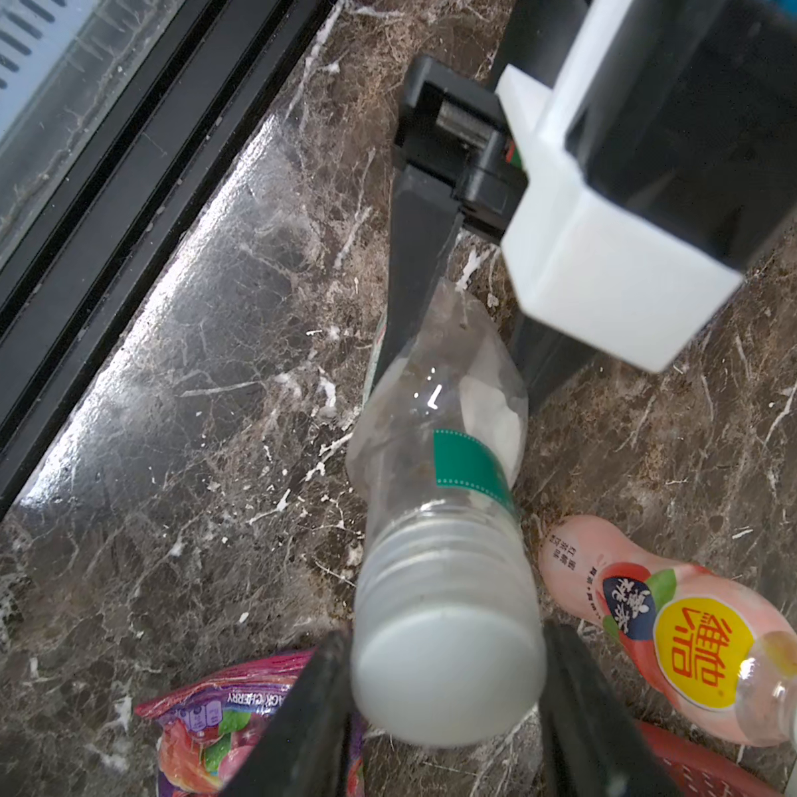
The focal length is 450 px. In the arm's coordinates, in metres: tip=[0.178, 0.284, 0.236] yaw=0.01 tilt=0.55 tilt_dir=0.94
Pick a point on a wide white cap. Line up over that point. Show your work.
Wide white cap: pixel (447, 681)
Where the gripper would land: (452, 651)
Error right in the image ≈ -0.005 m
Error up in the image ≈ 0.001 m
Image right, in the arm's axes = (cos(yaw), sin(yaw)) = (cos(0.01), sin(0.01)) = (1.000, 0.010)
Image up, in the arm's axes = (-sin(yaw), cos(yaw)) = (-0.010, 1.000)
Move = error right × image right + error up × image up = -0.005 × (1.000, 0.010) + 0.001 × (-0.010, 1.000) = (-0.005, 0.001) m
New position = tip + move = (0.178, 0.284) + (-0.005, 0.001) = (0.173, 0.285) m
Distance to move = √((-0.005)² + 0.001²) = 0.005 m
Already lined up (within 0.02 m)? 0.005 < 0.02, so yes
